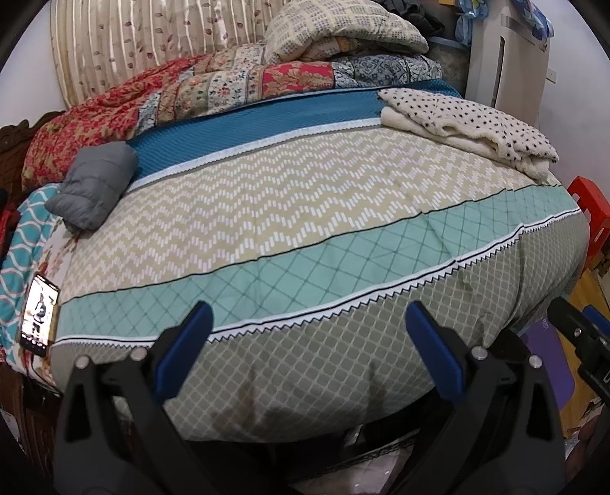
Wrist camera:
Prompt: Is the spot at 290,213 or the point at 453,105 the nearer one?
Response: the spot at 290,213

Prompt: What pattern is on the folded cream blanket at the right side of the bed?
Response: Dots

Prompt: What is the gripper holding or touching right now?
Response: The gripper isn't holding anything.

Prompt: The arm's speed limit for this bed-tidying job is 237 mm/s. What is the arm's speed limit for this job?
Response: The arm's speed limit is 237 mm/s.

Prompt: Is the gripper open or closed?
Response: It is open

